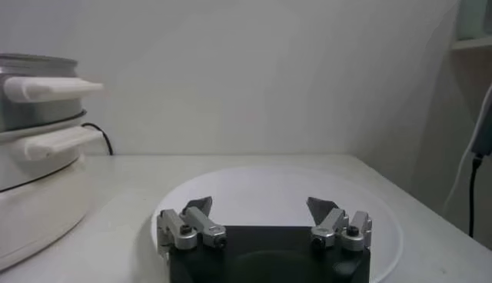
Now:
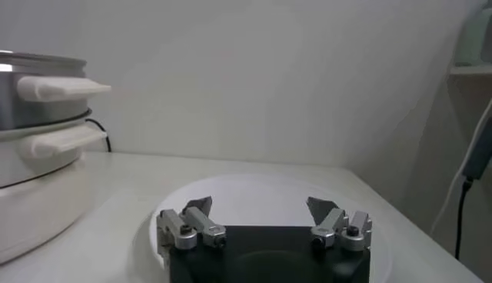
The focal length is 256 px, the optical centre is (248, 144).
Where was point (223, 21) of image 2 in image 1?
[214, 14]
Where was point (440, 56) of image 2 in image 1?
[440, 32]
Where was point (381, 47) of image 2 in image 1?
[378, 27]
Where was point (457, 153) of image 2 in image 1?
[464, 131]
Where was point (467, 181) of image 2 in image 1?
[476, 157]
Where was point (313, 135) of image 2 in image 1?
[314, 123]
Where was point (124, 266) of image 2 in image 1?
[129, 264]
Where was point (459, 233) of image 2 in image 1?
[471, 211]
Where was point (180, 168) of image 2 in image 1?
[182, 166]
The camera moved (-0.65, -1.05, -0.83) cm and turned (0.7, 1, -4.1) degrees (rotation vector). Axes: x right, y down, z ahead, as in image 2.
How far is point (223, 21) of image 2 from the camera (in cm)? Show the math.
Same point in image 1: (214, 14)
Lens distortion: small
With the camera's turn undone = (214, 14) rotated by (-0.7, -1, 4.1) degrees = (219, 15)
Shift in y = 15 - 21 = -6 px, too small to triangulate
Depth ≈ 56.9 cm
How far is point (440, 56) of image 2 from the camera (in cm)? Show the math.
Same point in image 1: (440, 32)
Lens distortion: small
With the camera's turn undone = (440, 32) rotated by (-0.7, -1, 4.1) degrees = (439, 51)
Shift in y = 51 - 56 = -5 px, too small to triangulate
Depth ≈ 60.9 cm
